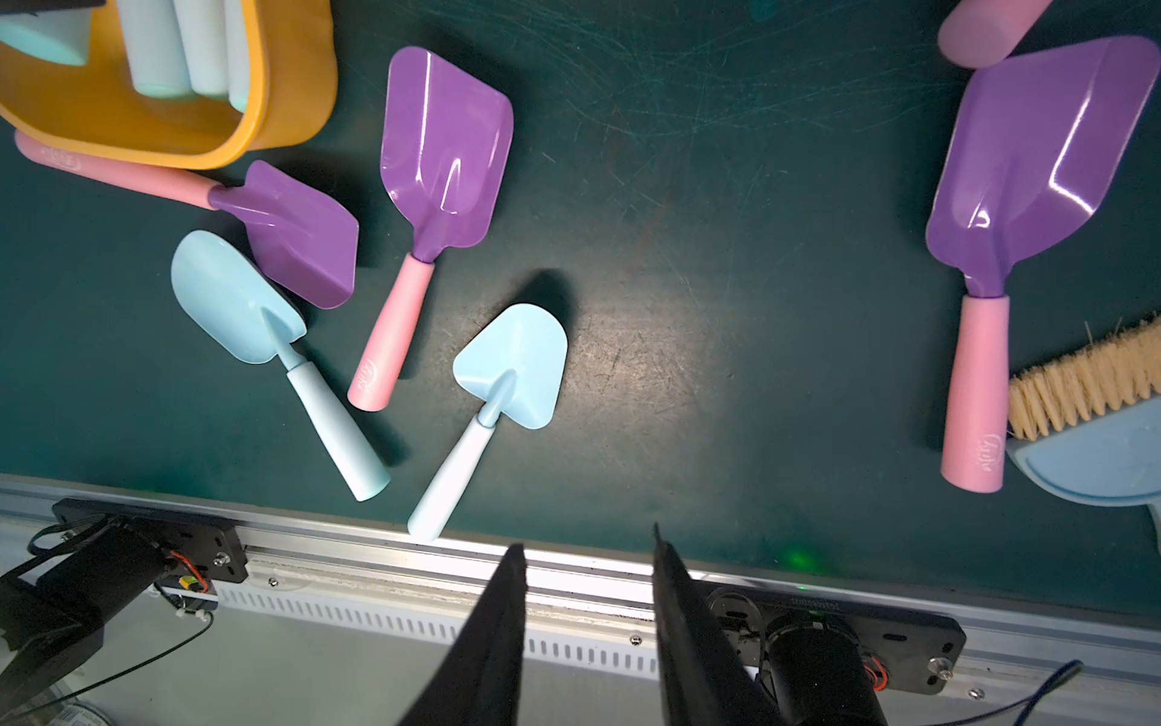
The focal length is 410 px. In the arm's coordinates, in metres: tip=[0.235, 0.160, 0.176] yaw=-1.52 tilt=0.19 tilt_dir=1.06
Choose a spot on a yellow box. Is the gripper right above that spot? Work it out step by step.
Yellow box: at (187, 127)
Going straight down, the gripper lands at: (626, 328)
Error right in the image ≈ -0.240 m
Error up in the image ≈ 0.103 m
Image right, in the arm's axes = (cos(yaw), sin(yaw)) = (cos(-1.52), sin(-1.52)) = (0.051, -0.999)
Image up, in the arm's axes = (-sin(yaw), cos(yaw)) = (0.999, 0.051)
Move = error right × image right + error up × image up = -0.240 × (0.051, -0.999) + 0.103 × (0.999, 0.051) = (0.091, 0.245) m
New position = tip + move = (0.235, 0.160) + (0.091, 0.245) = (0.326, 0.405) m
Length of the move = √(0.091² + 0.245²) = 0.261 m
Lined up (within 0.02 m)? 0.261 ≥ 0.02, so no
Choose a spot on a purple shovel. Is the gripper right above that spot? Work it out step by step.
Purple shovel: at (1050, 109)
Going straight down, the gripper lands at: (626, 328)
Error right in the image ≈ 0.182 m
Error up in the image ≈ 0.109 m
Image right, in the arm's axes = (cos(yaw), sin(yaw)) = (cos(-1.52), sin(-1.52)) = (0.051, -0.999)
Image up, in the arm's axes = (-sin(yaw), cos(yaw)) = (0.999, 0.051)
Move = error right × image right + error up × image up = 0.182 × (0.051, -0.999) + 0.109 × (0.999, 0.051) = (0.118, -0.176) m
New position = tip + move = (0.235, 0.160) + (0.118, -0.176) = (0.353, -0.016) m
Length of the move = √(0.118² + (-0.176)²) = 0.212 m
Lined up (within 0.02 m)? 0.212 ≥ 0.02, so no
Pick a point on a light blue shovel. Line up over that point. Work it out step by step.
Light blue shovel: at (224, 291)
Going straight down, the gripper lands at: (626, 328)
Error right in the image ≈ -0.274 m
Error up in the image ≈ 0.012 m
Image right, in the arm's axes = (cos(yaw), sin(yaw)) = (cos(-1.52), sin(-1.52)) = (0.051, -0.999)
Image up, in the arm's axes = (-sin(yaw), cos(yaw)) = (0.999, 0.051)
Move = error right × image right + error up × image up = -0.274 × (0.051, -0.999) + 0.012 × (0.999, 0.051) = (-0.002, 0.274) m
New position = tip + move = (0.235, 0.160) + (-0.002, 0.274) = (0.233, 0.434) m
Length of the move = √((-0.002)² + 0.274²) = 0.274 m
Lined up before the move (within 0.02 m)? 0.274 ≥ 0.02, so no
